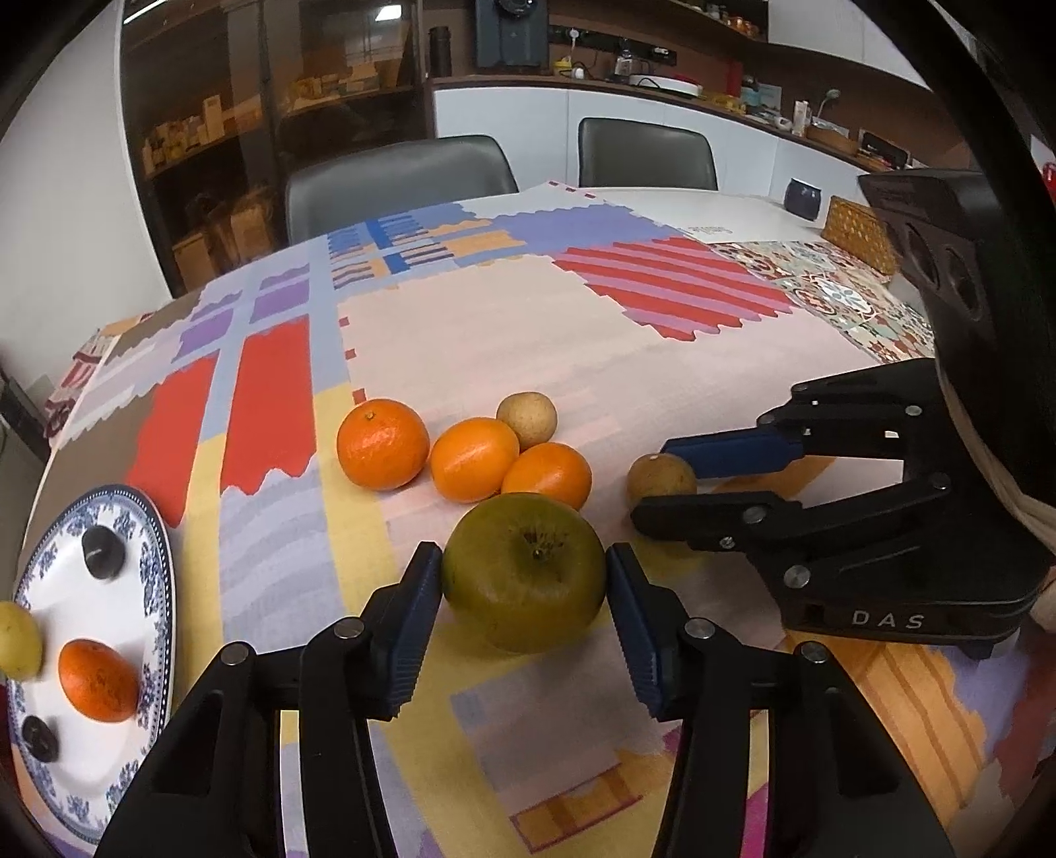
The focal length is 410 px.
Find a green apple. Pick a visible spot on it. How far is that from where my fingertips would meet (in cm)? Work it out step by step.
Where the fingertips would meet: pixel (522, 554), depth ≈ 13.1 cm
Green apple: pixel (522, 570), depth ≈ 10.1 cm
Ahead = object depth − fingertip depth = 10.1 − 13.1 = -3.0 cm
Right of the fingertips ≈ 0.0 cm
Down from the fingertips ≈ -0.4 cm
Total distance = √(ahead² + right² + down²) = √((-3.0)² + 0.0² + (-0.4)²) = 3.0 cm
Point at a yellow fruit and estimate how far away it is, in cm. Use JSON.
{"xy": [529, 415], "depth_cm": 17.0}
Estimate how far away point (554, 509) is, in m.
0.115
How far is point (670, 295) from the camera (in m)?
0.296
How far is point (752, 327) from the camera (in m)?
0.268
